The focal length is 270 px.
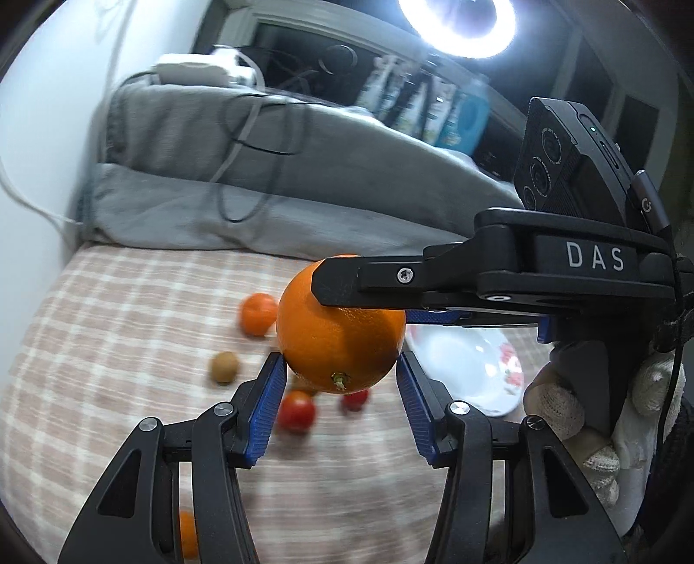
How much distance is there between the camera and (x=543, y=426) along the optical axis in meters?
0.059

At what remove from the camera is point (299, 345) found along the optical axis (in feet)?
0.358

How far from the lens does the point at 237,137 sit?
0.281 metres

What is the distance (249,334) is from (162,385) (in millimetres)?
99

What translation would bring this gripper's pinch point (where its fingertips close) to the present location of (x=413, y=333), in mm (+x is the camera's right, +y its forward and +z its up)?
(79, 156, -15)

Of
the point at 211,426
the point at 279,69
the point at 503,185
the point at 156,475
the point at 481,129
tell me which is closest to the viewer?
the point at 156,475

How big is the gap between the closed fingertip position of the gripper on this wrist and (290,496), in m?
0.117

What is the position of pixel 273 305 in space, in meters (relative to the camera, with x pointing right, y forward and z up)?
(-0.064, 0.243, -0.016)

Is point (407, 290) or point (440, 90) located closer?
point (407, 290)

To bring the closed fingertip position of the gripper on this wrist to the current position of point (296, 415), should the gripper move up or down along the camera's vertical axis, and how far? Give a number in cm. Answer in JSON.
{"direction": "down", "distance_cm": 5.6}

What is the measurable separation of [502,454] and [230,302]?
0.266 m

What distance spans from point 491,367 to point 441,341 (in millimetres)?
81

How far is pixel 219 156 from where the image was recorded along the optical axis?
0.963ft

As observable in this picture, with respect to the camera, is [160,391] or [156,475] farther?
[160,391]

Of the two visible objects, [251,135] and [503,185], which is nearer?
[251,135]

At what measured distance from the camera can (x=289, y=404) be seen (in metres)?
0.178

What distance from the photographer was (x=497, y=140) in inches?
42.71

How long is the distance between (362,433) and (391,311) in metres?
0.144

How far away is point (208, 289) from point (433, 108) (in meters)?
0.773

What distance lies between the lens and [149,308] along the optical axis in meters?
0.216

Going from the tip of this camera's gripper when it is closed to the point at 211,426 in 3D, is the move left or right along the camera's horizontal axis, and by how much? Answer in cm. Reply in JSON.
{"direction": "left", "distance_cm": 4.0}

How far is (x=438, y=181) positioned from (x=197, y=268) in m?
0.365

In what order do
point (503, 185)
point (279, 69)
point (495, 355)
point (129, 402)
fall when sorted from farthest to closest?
point (279, 69)
point (503, 185)
point (495, 355)
point (129, 402)

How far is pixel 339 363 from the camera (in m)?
0.106

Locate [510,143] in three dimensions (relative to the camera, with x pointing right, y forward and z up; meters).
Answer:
(0.931, 1.099, 0.799)

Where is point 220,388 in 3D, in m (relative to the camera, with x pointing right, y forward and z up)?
(-0.099, 0.191, -0.081)

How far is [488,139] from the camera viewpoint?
3.538ft
